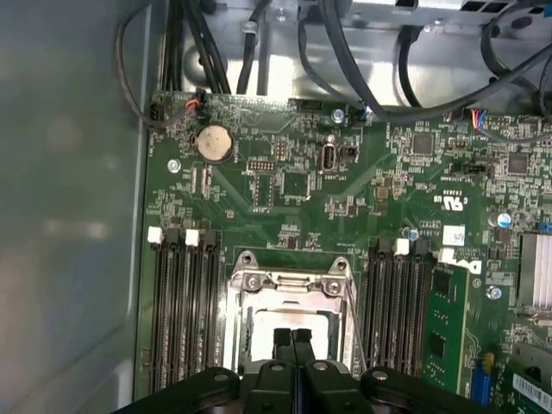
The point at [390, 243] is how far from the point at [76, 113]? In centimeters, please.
16.7
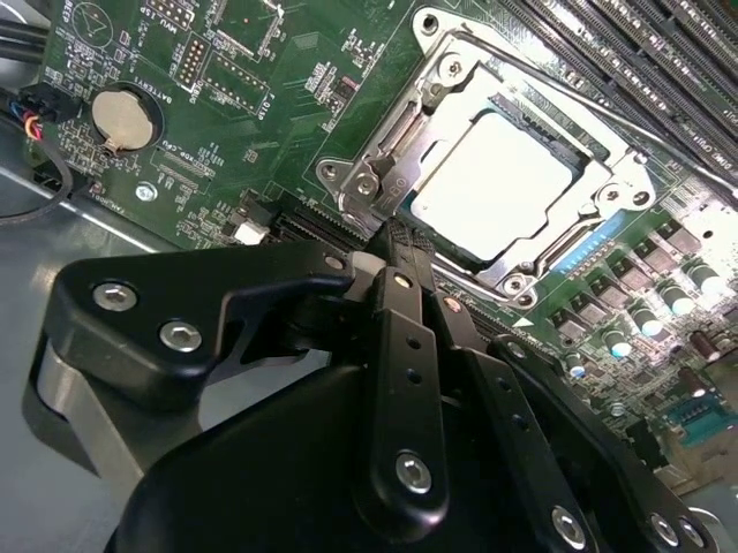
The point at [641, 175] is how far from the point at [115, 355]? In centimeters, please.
16.2
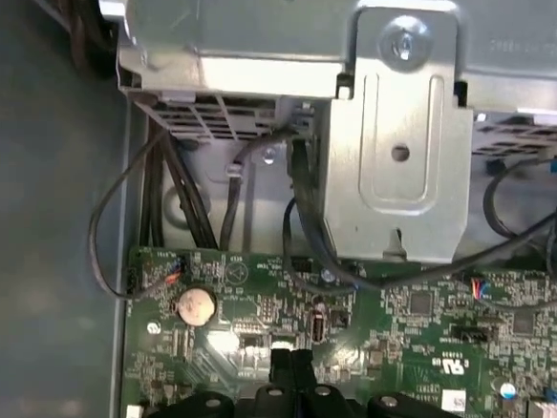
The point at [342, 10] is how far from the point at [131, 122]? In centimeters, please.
12.5
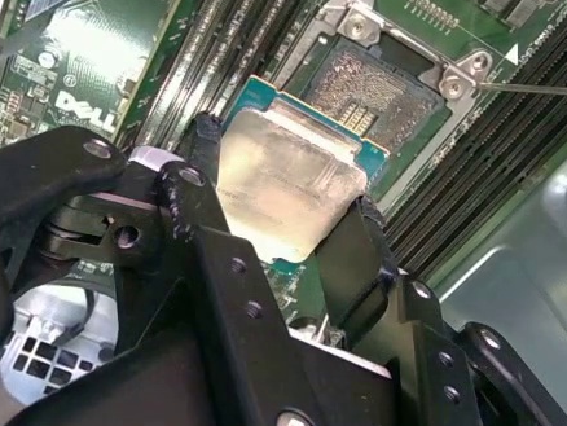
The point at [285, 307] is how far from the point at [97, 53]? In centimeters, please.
15.7
